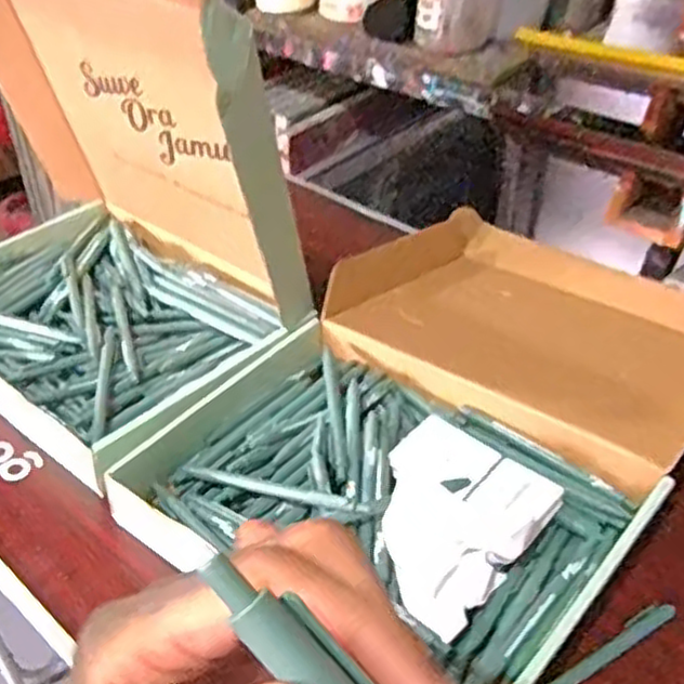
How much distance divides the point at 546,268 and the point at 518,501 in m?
0.350

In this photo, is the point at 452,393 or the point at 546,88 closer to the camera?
the point at 452,393

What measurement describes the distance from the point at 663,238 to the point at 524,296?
0.171 m

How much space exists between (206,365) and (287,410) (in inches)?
3.39

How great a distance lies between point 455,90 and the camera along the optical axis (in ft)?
3.407

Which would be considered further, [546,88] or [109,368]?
[546,88]

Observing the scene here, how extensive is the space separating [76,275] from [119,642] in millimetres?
610

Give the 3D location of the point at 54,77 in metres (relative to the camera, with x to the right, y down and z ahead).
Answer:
(-0.265, -0.232, 0.712)

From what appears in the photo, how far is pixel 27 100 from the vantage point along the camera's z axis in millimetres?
721

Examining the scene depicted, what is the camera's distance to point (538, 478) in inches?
21.33

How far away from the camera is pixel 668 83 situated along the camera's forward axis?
81.4 cm

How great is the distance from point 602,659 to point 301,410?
27.9cm

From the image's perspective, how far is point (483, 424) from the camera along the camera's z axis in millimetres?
613

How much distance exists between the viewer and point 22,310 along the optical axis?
68.9cm

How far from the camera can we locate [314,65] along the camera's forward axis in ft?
3.797

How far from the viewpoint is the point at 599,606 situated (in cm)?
50.3

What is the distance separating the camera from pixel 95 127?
2.460ft

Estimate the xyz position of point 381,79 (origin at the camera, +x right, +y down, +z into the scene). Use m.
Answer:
(0.039, -0.322, 1.089)

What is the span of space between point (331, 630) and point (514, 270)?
27.84 inches

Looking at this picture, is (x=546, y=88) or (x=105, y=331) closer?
(x=105, y=331)

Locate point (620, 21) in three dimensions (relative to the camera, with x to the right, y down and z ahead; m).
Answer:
(0.301, -0.342, 1.015)
